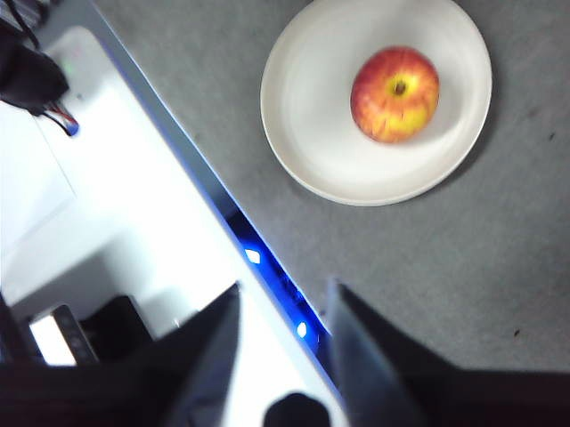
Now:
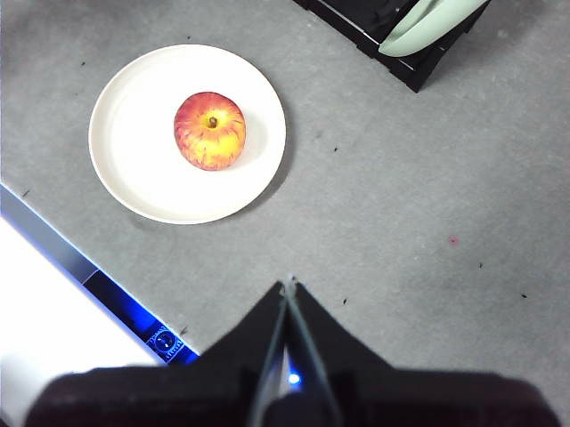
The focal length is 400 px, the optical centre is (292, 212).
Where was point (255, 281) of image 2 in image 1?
[408, 280]
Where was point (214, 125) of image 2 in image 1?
[401, 92]
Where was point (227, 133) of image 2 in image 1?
[415, 104]
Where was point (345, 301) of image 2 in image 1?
[517, 332]
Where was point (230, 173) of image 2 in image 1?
[406, 149]
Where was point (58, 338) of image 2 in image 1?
[209, 284]
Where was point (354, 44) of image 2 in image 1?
out of view
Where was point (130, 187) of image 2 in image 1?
[293, 148]
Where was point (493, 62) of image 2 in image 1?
out of view
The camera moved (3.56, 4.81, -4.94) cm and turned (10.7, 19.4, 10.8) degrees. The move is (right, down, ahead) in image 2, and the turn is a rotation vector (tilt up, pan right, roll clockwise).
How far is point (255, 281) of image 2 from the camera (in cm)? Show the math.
Same point in image 1: (408, 280)
Lens distortion: small
With the camera's turn undone = (408, 280) rotated by (-10.7, -19.4, -10.8) degrees = (290, 345)
Disparity in y = 345 - 281 = 64 px
Pixels from centre = 345 - 212 = 133 px
Depth = (focal length × move down - pixels from centre × move ahead) / disparity = (400 × 4.81 - 133 × (-4.94)) / 64 = (1924 - (-657.02)) / 64 = 2581.02 / 64 = 40.3 cm
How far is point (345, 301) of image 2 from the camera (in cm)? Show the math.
Same point in image 1: (517, 332)
Lens distortion: small
With the camera's turn undone = (517, 332) rotated by (-10.7, -19.4, -10.8) degrees = (394, 367)
Disparity in y = 367 - 301 = 66 px
Pixels from centre = 367 - 212 = 155 px
Depth = (focal length × move down - pixels from centre × move ahead) / disparity = (400 × 4.81 - 155 × (-4.94)) / 66 = (1924 - (-765.7)) / 66 = 2689.7 / 66 = 40.8 cm
